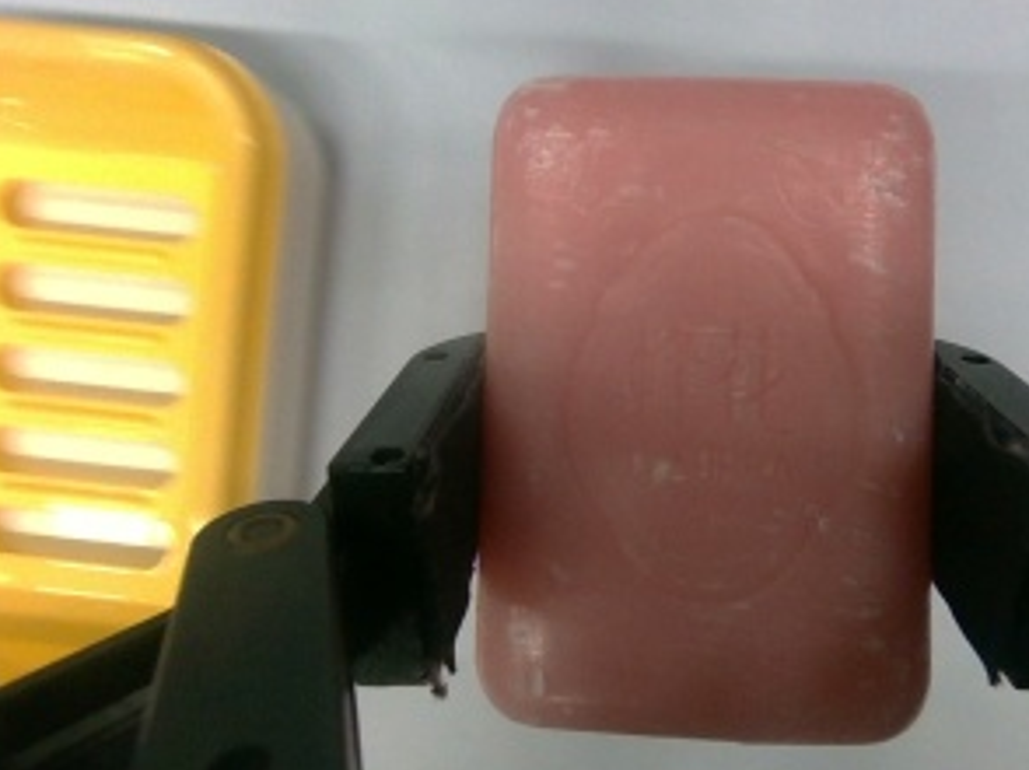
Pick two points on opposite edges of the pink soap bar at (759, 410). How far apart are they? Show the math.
Physical size ≈ 4.8 cm
Endpoints: (484, 402), (928, 416)
Size in the image = √((928 − 484)² + (416 − 402)²) = 444 px
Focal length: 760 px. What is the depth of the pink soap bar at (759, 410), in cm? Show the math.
Distance = focal length × physical size ÷ size in the image = 760 × 4.8 ÷ 444 = 8.2 cm
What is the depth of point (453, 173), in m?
0.17
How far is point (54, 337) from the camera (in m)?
0.16
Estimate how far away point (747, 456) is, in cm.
7.9
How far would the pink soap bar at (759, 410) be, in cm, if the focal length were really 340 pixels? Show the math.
Distance = focal length × physical size ÷ size in the image = 340 × 4.8 ÷ 444 = 3.7 cm
